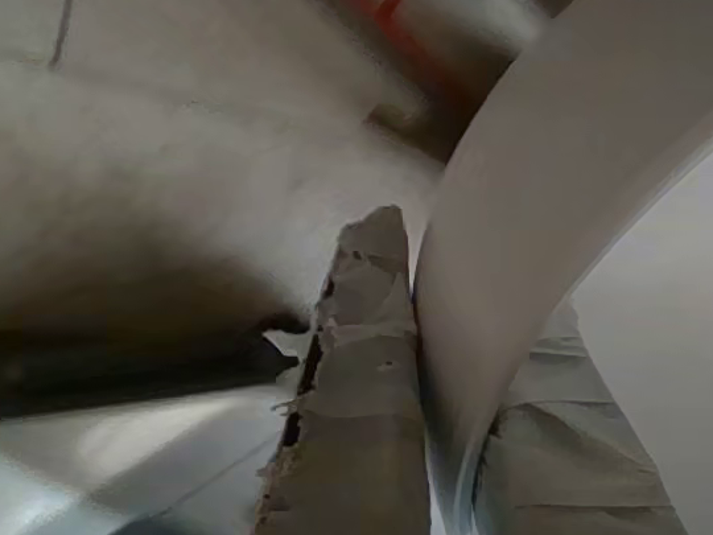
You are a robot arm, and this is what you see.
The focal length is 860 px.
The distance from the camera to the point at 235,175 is 632 millimetres.
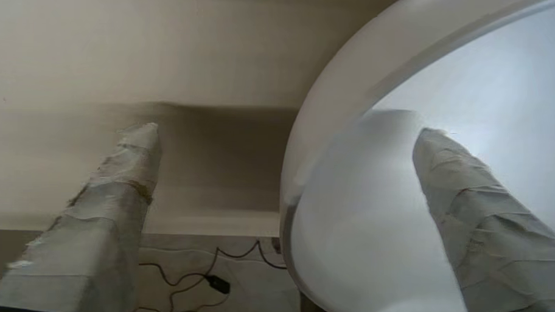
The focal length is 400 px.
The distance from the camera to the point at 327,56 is 131 millimetres.
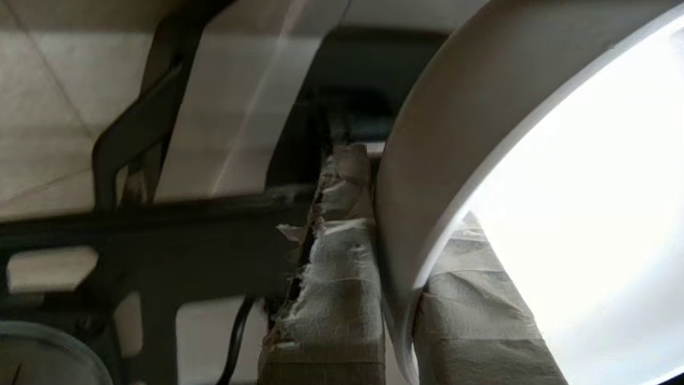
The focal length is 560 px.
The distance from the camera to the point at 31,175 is 653 millimetres.
